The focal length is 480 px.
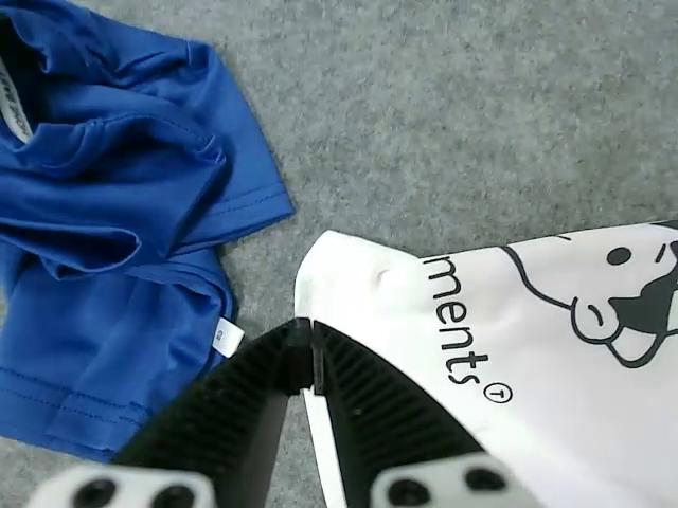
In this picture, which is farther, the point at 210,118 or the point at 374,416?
the point at 210,118

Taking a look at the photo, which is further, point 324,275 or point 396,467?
point 324,275

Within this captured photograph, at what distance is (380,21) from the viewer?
236 mm

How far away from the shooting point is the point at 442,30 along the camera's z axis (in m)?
0.23

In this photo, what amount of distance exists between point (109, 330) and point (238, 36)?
15.3 cm

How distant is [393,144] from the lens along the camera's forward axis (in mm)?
231

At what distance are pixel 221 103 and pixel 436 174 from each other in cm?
10.9

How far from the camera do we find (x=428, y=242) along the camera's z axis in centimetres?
22.6

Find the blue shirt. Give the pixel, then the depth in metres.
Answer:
[107,212], 0.197 metres

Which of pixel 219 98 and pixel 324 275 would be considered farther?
pixel 219 98

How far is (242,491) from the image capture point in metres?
0.08

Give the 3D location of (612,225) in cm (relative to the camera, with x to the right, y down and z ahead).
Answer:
(13.2, -1.0, 22.3)

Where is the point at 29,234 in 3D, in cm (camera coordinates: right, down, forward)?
(-11.3, -0.5, 18.3)

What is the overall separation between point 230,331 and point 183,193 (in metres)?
0.07

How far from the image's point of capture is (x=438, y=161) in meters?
0.23

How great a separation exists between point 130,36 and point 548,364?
240 millimetres

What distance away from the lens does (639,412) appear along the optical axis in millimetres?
189

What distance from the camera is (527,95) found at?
230 millimetres
